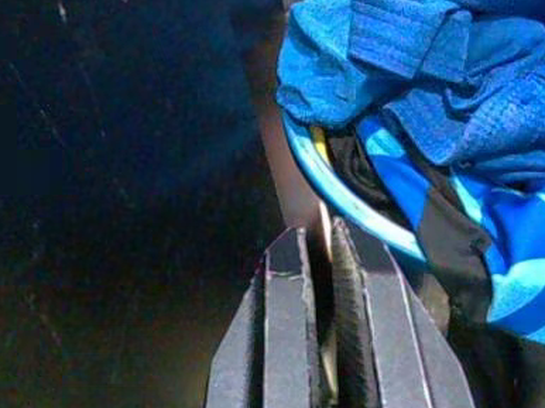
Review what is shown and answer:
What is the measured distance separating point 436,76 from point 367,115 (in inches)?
2.01

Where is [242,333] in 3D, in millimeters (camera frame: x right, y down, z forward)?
(-4, 18, 81)

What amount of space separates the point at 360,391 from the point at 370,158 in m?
0.302

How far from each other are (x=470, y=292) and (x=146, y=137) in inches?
7.50

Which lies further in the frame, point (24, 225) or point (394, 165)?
point (394, 165)

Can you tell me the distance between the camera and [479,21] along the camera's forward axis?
33.5 centimetres

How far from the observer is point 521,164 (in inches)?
12.75

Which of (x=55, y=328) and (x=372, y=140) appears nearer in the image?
(x=55, y=328)

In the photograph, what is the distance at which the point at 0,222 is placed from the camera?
0.156 metres

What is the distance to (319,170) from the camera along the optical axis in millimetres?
374

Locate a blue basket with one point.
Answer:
(357, 208)

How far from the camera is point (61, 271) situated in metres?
0.187

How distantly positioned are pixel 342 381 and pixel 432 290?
29.8 cm

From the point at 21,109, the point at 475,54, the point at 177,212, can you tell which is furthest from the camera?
the point at 475,54

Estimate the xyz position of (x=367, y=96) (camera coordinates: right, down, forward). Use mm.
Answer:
(59, -66, 361)

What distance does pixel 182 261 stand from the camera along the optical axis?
0.285 meters

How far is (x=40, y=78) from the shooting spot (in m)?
0.164

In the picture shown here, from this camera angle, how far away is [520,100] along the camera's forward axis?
0.309 meters
